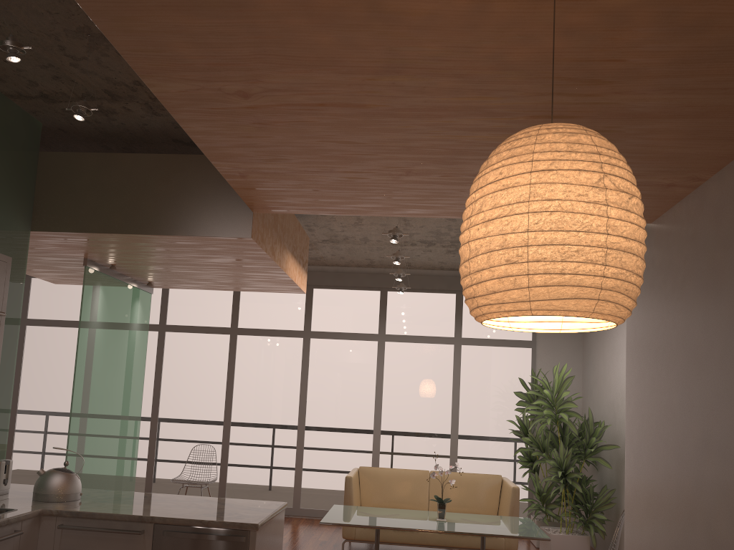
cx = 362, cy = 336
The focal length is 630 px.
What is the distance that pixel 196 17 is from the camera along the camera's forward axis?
2.08m

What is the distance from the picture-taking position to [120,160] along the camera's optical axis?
4.38m

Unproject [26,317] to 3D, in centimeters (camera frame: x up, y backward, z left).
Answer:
(27, -898, 477)

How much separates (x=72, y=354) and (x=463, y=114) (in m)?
7.75

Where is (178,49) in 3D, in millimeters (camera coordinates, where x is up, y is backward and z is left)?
(1036, -2284, 664)

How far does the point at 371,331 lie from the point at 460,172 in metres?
5.30

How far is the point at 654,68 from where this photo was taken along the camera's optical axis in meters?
2.24

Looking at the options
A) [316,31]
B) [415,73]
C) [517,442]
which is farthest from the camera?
[517,442]

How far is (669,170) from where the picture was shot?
3.15m

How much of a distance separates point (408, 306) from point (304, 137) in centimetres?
566

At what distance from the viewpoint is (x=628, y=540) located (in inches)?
165

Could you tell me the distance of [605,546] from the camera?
699 centimetres

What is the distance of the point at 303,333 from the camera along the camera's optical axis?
28.3 ft

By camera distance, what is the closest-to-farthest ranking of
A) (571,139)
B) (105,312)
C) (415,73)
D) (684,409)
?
(571,139), (415,73), (684,409), (105,312)

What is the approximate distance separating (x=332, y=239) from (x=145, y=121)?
315 cm

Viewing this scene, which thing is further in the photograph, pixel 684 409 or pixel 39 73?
pixel 39 73

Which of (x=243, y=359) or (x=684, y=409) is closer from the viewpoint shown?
(x=684, y=409)

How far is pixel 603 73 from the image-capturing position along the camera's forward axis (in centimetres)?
229

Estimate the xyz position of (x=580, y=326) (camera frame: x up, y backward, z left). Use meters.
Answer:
(0.03, -1.57, -0.54)

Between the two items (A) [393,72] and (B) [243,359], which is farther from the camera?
(B) [243,359]

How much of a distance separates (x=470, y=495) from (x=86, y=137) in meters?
5.12

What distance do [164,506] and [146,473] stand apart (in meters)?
5.30

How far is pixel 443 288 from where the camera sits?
8501 millimetres
